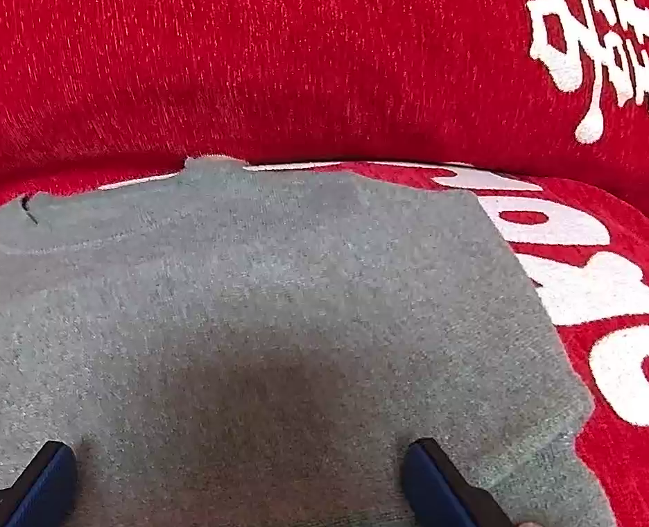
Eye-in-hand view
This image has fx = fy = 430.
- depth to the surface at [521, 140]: 29.1 cm
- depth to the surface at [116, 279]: 17.0 cm
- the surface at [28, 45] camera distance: 20.0 cm
